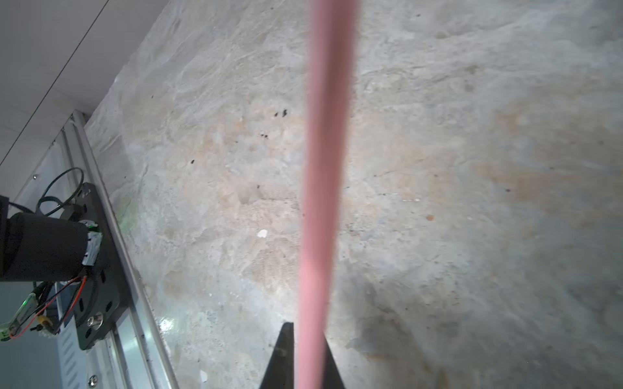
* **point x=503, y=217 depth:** 0.116 m.
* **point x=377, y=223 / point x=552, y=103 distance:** 0.109 m.
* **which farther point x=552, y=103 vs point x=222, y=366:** Point x=222, y=366.
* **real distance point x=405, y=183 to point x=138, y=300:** 0.260 m.
